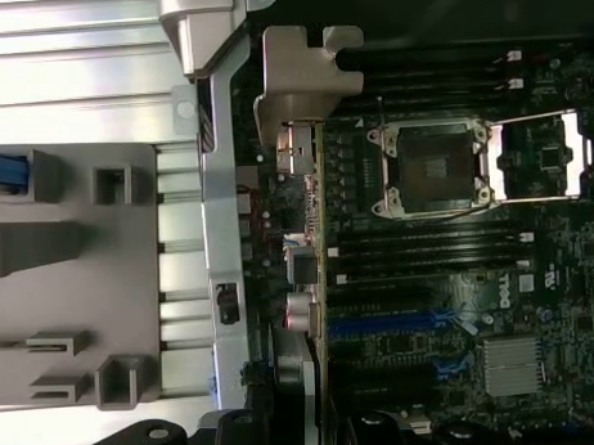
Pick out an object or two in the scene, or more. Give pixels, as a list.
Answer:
- gpu (314,241)

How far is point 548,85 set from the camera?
40.1 centimetres

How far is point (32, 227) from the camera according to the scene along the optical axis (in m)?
0.31

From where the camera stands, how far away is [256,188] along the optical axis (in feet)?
1.17

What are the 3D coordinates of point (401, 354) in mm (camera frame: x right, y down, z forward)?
(81, 103, 397)

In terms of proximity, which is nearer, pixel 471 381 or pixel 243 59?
pixel 243 59

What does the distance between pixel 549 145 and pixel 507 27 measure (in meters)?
0.10

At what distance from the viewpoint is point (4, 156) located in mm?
323

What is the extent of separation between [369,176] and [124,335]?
23.0 cm

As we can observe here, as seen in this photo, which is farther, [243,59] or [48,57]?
[48,57]

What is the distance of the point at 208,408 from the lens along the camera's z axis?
40.4cm

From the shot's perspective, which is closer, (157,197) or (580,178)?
(580,178)

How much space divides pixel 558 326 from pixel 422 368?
114 mm

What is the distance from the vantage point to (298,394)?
0.14m

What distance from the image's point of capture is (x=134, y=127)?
396mm

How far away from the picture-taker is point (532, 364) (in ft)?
1.31

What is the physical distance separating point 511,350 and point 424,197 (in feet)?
0.45

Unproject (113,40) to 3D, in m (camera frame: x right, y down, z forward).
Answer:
(-0.145, -0.144, 0.395)
